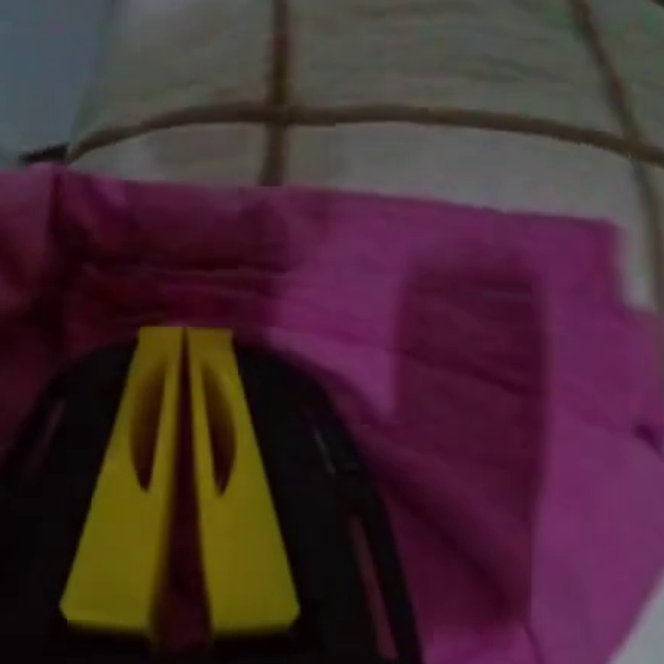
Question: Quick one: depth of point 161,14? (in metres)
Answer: 0.311 metres

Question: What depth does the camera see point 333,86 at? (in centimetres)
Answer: 27.8 centimetres

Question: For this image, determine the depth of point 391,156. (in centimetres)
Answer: 26.4 centimetres

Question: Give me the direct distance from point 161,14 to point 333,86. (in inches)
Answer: 7.3 inches

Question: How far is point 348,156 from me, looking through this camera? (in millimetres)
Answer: 266 millimetres

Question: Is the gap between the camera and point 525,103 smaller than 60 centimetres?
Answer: Yes

